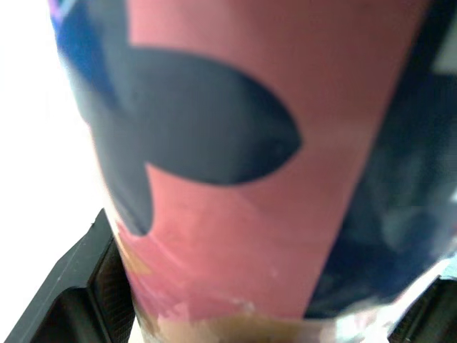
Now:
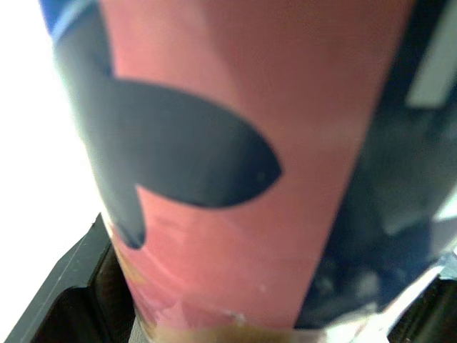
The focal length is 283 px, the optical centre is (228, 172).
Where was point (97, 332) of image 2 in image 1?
on the gripper
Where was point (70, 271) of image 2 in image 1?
on the gripper
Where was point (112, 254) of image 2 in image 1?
on the gripper
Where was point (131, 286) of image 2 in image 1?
on the gripper
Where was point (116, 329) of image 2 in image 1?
on the gripper
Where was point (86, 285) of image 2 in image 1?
on the gripper
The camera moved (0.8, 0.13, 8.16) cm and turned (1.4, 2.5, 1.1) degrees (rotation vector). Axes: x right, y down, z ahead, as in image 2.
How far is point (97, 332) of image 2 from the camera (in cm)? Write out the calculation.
Same point in image 1: it moves with the camera, so can't triangulate
Estimated depth: about 6.4 cm
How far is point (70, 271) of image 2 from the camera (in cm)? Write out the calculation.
Same point in image 1: it moves with the camera, so can't triangulate
Estimated depth: about 6.0 cm
